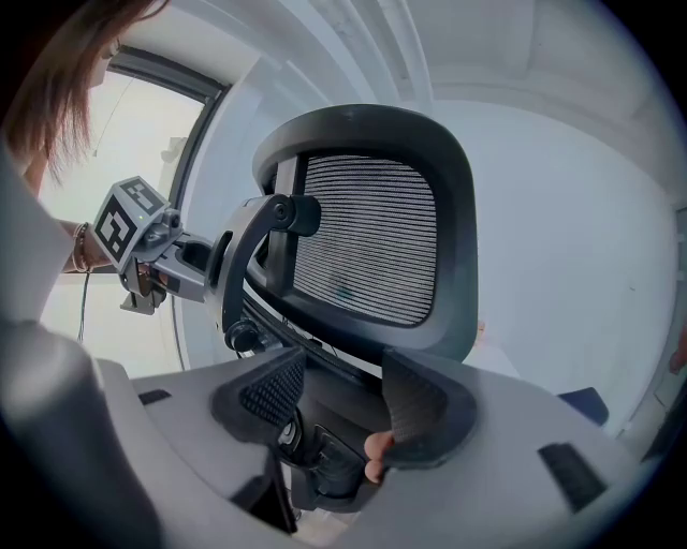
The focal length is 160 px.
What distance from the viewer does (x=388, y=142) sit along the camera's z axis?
9.2 centimetres

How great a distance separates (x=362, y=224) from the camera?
11.0 centimetres

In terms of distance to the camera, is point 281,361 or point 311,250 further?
point 311,250

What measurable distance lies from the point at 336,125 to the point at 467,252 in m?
0.133

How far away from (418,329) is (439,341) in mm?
18

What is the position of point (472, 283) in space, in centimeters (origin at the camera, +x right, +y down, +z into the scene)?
(9.1, 0.8, 9.8)

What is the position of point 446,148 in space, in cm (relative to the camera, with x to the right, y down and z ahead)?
(6.9, -8.5, 8.3)

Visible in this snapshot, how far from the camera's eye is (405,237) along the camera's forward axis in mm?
104

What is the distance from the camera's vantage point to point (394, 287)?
0.107 m

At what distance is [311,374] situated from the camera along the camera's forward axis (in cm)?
9.6

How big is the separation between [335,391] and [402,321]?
2.55 inches

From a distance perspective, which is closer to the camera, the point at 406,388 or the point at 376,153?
the point at 406,388

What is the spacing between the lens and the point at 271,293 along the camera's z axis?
125 millimetres

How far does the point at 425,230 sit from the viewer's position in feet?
0.328

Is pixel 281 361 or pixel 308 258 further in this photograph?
pixel 308 258

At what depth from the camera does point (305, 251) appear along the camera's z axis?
4.79 inches

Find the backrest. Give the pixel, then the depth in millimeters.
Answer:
(370, 252), 110 millimeters

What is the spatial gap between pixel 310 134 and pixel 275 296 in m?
0.134
